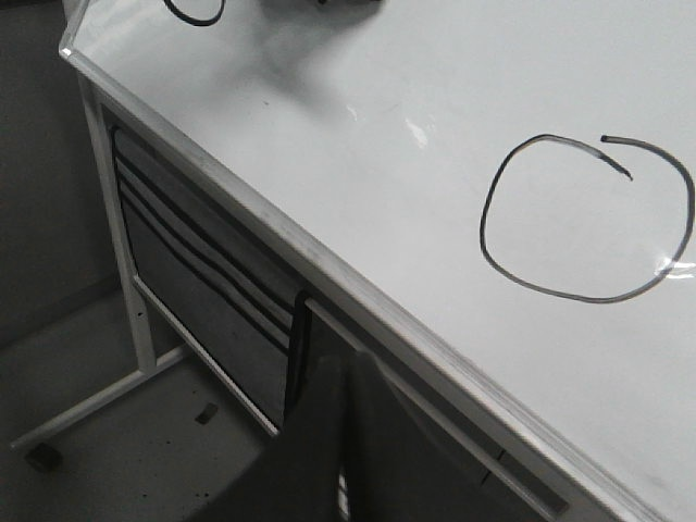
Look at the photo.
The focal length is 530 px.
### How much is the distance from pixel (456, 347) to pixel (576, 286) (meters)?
0.094 m

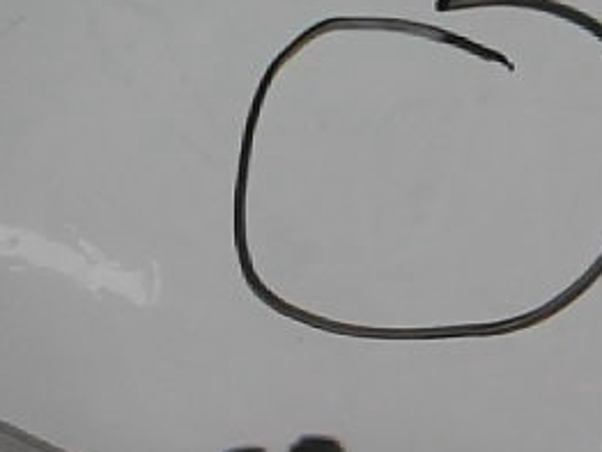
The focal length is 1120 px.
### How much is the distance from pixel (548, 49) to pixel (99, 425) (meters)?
0.182 m

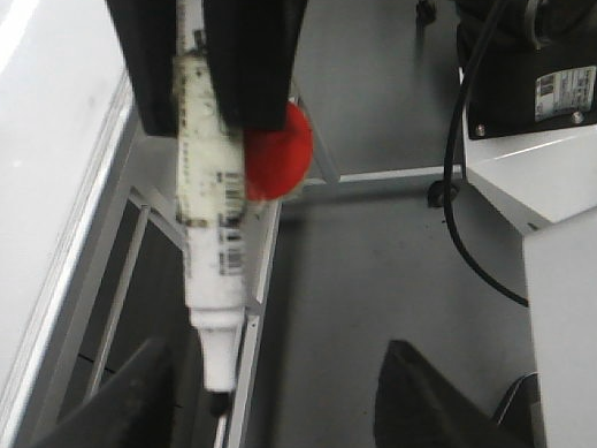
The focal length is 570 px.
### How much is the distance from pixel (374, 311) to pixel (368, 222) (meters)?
0.216 m

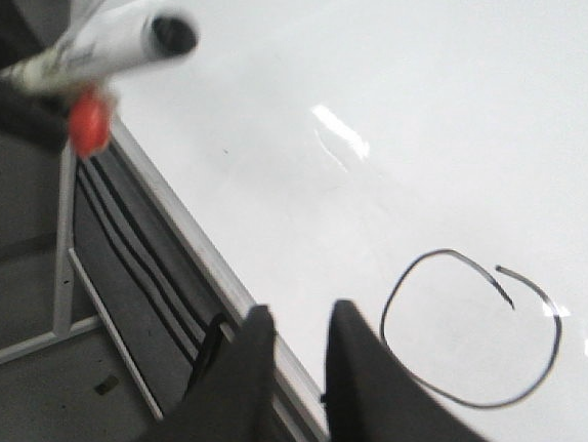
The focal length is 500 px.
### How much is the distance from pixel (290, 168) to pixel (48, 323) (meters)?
1.051 m

